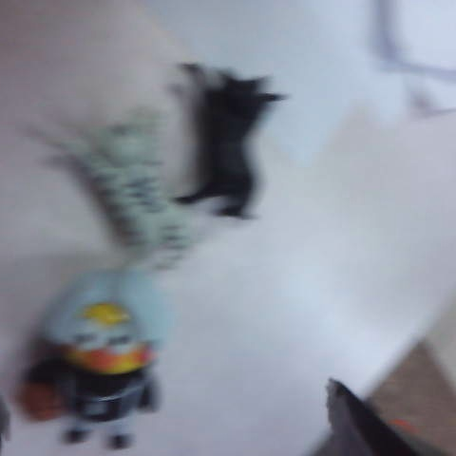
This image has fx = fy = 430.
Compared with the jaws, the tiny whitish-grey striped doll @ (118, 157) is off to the left.
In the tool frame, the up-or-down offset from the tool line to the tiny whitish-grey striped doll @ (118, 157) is 1.0 inches up.
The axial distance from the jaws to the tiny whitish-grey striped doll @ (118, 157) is 3.4 inches.
